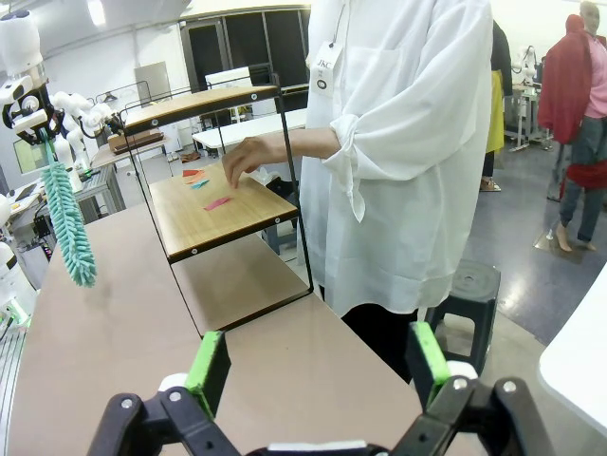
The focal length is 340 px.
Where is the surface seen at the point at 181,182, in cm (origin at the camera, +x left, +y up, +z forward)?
(27.0, 11.9, 71.7)

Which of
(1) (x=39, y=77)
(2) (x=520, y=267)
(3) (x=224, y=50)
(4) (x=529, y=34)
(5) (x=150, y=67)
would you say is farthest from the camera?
(3) (x=224, y=50)

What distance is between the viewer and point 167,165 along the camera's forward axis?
468.5cm

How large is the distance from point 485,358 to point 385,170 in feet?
3.58

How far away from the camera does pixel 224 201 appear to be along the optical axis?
579 millimetres

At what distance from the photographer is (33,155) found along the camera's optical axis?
2376mm

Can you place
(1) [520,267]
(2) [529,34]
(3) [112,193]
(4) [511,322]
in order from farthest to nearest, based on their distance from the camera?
(2) [529,34]
(3) [112,193]
(1) [520,267]
(4) [511,322]

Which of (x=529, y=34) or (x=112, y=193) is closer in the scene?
(x=112, y=193)

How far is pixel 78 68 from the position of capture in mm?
4419

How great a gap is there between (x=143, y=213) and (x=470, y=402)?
113.3cm

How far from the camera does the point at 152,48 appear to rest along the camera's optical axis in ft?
16.72

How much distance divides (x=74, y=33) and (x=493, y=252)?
611.6 cm

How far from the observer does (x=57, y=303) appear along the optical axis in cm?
65.0

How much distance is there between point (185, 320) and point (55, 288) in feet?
1.50

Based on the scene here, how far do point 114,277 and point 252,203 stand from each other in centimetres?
43.2

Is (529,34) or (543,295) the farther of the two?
(529,34)

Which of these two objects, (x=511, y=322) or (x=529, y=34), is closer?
(x=511, y=322)

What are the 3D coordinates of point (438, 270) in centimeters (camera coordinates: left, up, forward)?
(-24.1, -6.0, 57.3)

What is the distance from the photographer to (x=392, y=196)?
52.9 centimetres

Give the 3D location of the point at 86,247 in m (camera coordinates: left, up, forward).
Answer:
(0.433, -0.022, 0.586)

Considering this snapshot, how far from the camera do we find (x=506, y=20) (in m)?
3.60

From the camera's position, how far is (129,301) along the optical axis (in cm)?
63.1

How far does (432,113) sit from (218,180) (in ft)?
1.50
